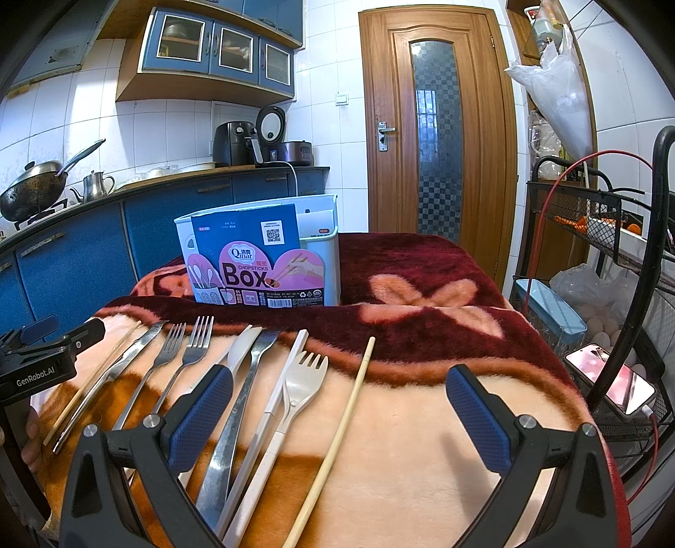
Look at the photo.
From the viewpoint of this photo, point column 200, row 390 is 7.8cm away.
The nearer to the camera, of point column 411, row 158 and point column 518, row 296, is point column 518, row 296.
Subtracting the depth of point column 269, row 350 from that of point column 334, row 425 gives -6.4cm.
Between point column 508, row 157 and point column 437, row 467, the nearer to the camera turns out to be point column 437, row 467.
